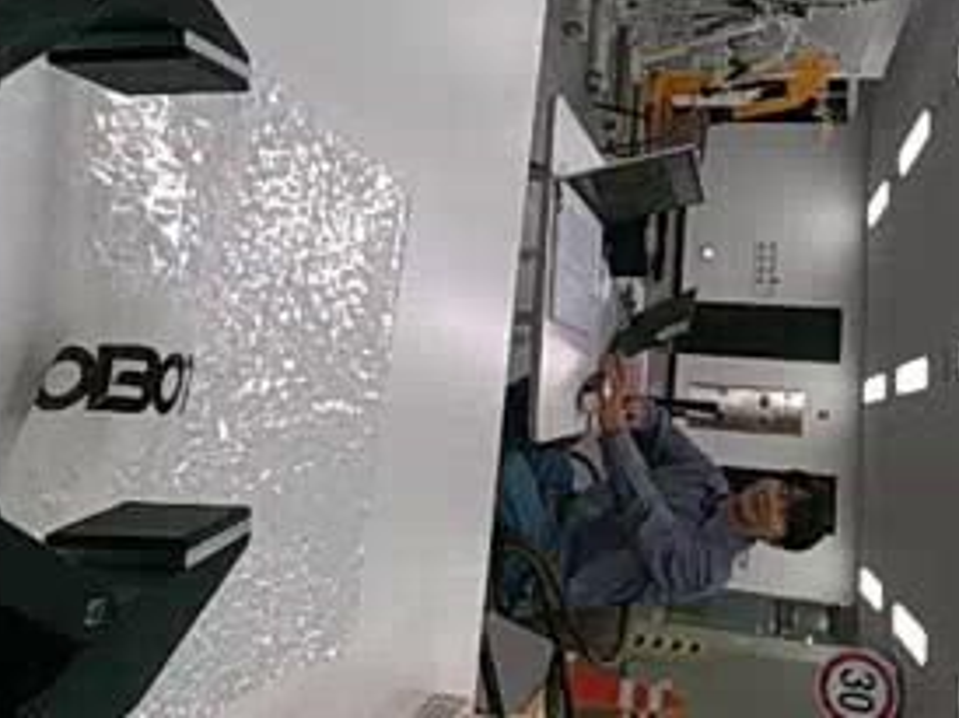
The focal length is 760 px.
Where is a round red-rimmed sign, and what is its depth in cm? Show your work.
Pixel: (855, 681)
Opposite edges: (817, 684), (894, 684)
Span in pixels = 894 − 817 = 77 px
Real span ≈ 43.6 cm
Distance from the camera = focal length × real span ÷ span in pixels = 760 × 43.6 ÷ 77 = 430.3 cm
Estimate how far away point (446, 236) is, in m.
0.565
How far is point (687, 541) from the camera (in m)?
1.864
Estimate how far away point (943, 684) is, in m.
5.823
